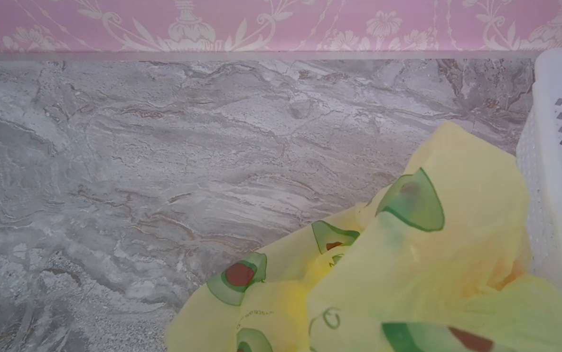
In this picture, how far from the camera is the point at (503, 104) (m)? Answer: 0.422
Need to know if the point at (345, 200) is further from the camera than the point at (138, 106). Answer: No.
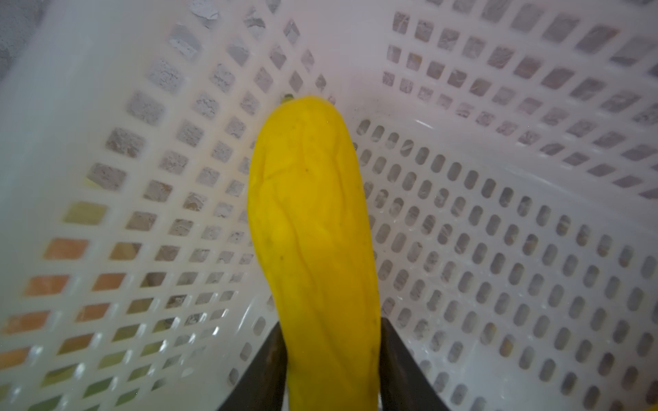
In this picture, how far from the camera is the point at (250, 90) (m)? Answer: 0.088
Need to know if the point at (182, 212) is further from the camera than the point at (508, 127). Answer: No.
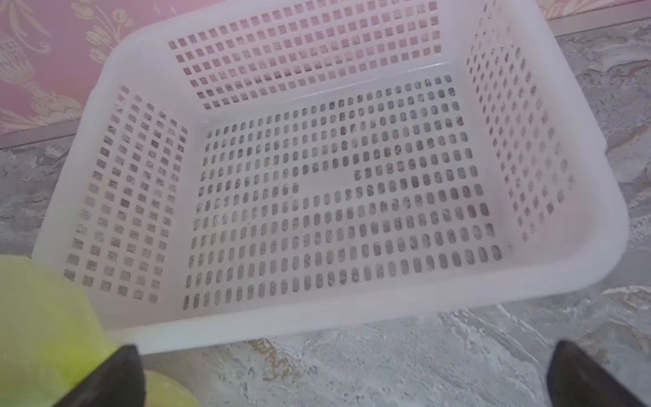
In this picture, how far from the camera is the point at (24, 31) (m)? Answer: 0.416
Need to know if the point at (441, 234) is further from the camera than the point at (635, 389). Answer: Yes.
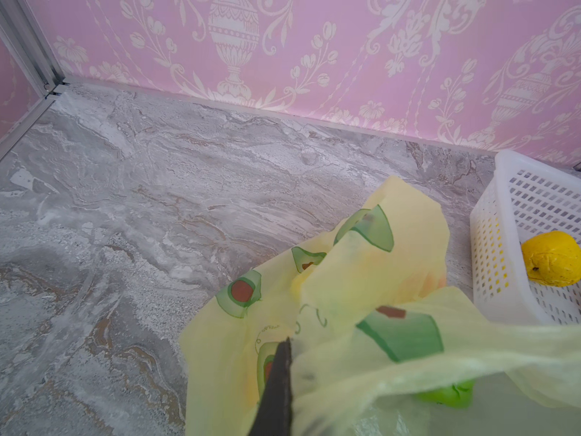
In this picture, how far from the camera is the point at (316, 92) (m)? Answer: 0.471
